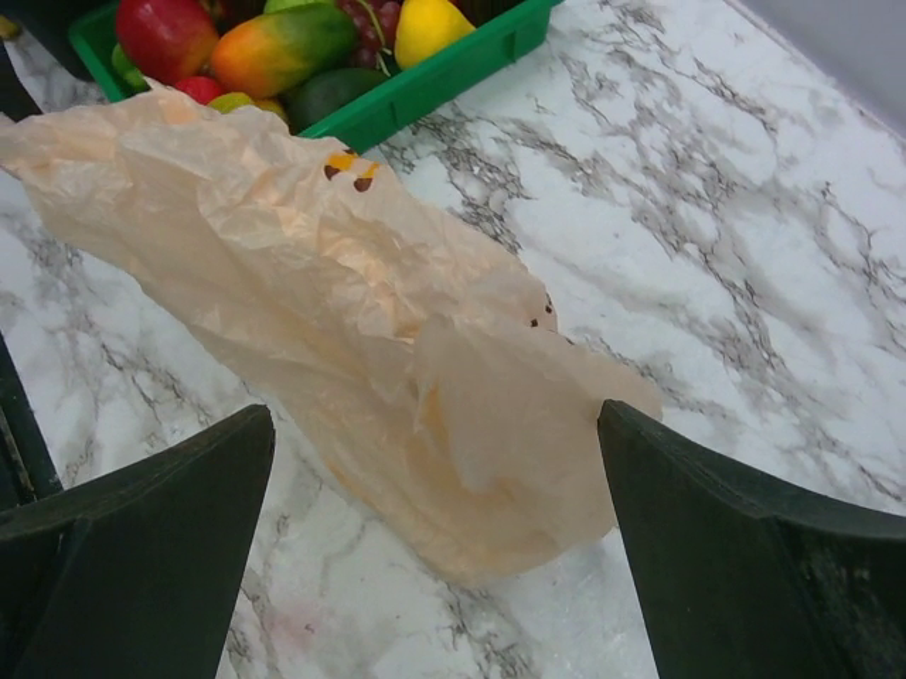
Q1. Compute the distance between the fingertips and the green tray at (425, 85). Give it in cm.
A1. 38.6 centimeters

Q2. Looking at this photo, what's the depth of the fake fruits at (283, 50)? Give it in cm.
A2. 42.2 centimeters

Q3. How far is the fake fruits at (283, 50) displaced sideways from the gripper fingers? Give it in cm.
A3. 12.4 centimeters left

